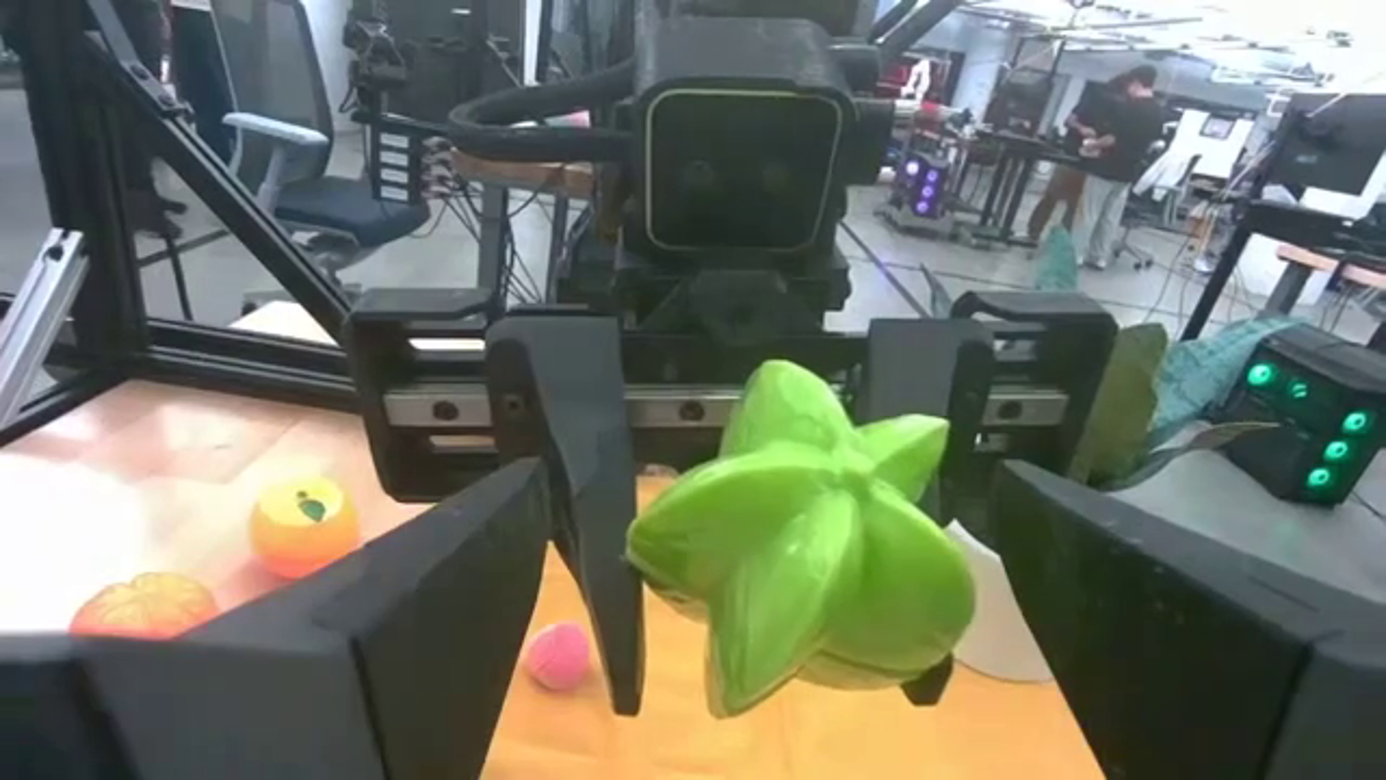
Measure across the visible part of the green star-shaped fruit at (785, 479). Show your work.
Actual size ≈ 4.9 cm
Edges: (764, 365), (824, 682)
Size in the image = √((824 - 764)² + (682 - 365)²) = 323 px
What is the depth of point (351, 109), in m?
1.695
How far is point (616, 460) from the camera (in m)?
0.141
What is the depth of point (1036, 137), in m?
4.201
